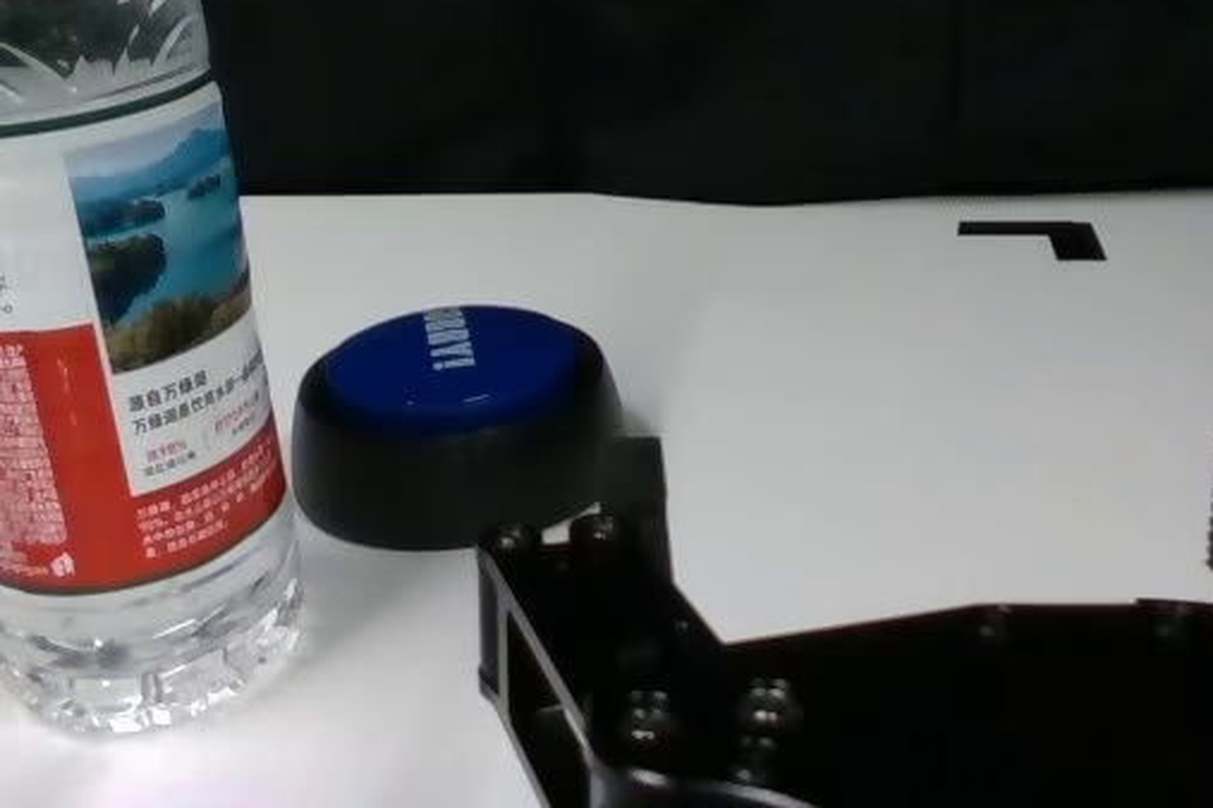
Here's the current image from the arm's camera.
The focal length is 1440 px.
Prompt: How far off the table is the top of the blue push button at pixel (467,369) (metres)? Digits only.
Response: 0.039

